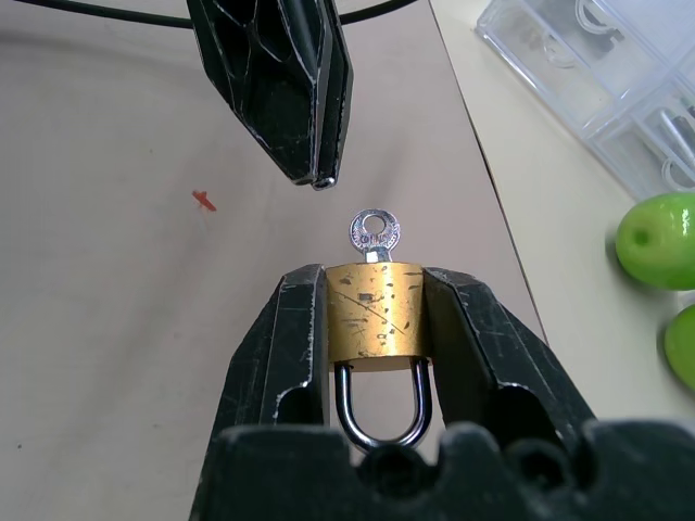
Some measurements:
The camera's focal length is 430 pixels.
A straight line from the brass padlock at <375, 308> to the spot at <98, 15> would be 0.255 m long.
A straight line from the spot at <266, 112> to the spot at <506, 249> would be 0.252 m long.
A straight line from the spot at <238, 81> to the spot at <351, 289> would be 0.051 m long.
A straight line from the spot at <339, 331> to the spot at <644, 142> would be 0.399 m long.
